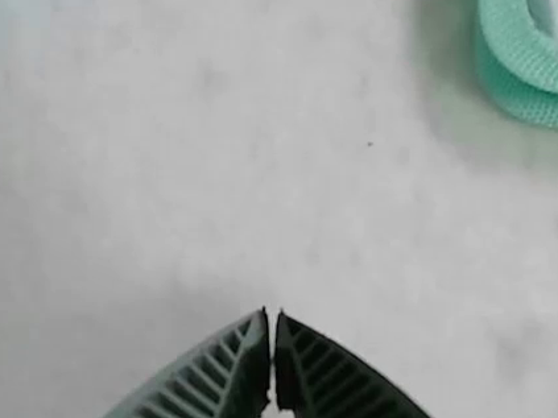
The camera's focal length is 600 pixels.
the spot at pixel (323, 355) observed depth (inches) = 4.5
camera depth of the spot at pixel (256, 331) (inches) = 4.9
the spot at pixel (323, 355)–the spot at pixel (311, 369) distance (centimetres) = 0.4
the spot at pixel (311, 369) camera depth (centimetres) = 11.2
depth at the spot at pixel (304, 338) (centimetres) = 12.2
